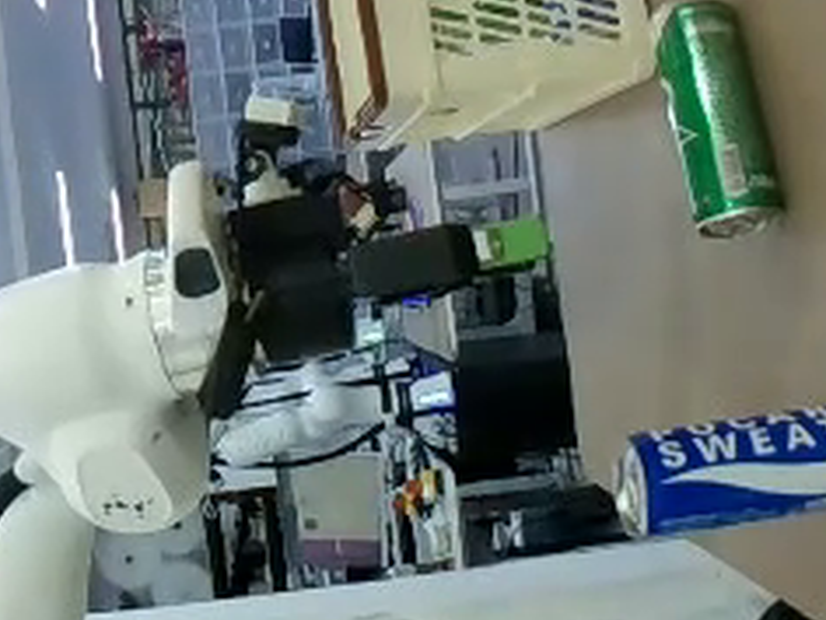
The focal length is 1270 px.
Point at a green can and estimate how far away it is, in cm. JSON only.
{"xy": [719, 131], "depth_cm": 63.6}
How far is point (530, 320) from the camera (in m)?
3.540
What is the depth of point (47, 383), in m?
0.714
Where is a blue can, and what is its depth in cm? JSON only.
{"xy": [705, 474], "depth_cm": 55.8}
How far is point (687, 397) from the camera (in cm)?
84.7
